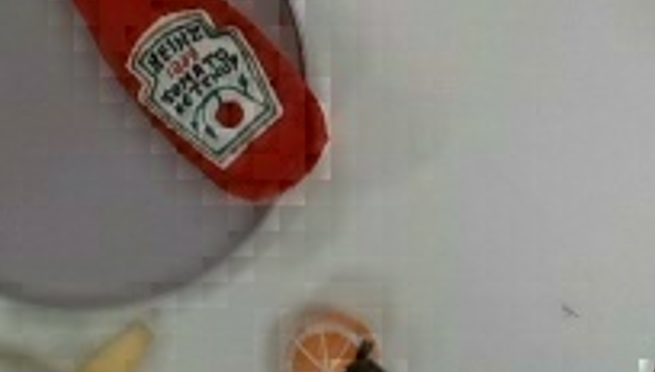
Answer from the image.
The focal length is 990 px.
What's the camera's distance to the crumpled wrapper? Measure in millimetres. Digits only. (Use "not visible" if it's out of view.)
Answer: not visible
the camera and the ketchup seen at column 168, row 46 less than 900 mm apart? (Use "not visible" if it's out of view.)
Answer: yes
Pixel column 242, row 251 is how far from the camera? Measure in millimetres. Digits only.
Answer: 552
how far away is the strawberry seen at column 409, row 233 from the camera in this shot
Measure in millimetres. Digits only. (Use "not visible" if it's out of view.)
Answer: not visible
